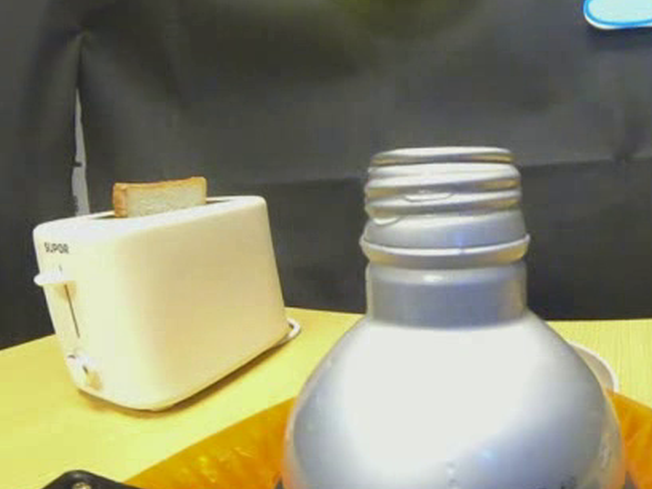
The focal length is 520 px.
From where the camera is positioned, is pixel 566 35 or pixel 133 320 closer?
pixel 133 320

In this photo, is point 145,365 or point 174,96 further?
point 174,96

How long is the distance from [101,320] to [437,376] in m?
0.355

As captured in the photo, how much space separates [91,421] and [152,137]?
64.9cm

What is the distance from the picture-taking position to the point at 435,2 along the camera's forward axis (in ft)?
1.885

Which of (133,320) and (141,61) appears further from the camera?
(141,61)

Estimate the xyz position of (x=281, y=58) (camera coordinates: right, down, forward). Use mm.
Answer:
(-75, -301, 708)

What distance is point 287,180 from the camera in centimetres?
73.6

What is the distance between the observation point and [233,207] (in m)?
0.478

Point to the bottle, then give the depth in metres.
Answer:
[451, 453], 0.073 metres

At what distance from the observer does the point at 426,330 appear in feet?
0.277

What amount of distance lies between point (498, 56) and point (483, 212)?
55.6 centimetres

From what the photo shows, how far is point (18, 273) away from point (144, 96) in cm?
48.2

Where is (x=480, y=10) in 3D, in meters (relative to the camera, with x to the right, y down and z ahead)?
(0.174, -0.322, 0.547)

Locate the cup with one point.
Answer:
(603, 368)

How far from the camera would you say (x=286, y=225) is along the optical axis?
0.751 meters

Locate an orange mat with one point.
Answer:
(223, 470)

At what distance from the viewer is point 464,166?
81 mm

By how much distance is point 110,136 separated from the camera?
0.954 m

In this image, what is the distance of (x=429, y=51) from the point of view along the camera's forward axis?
1.940 feet
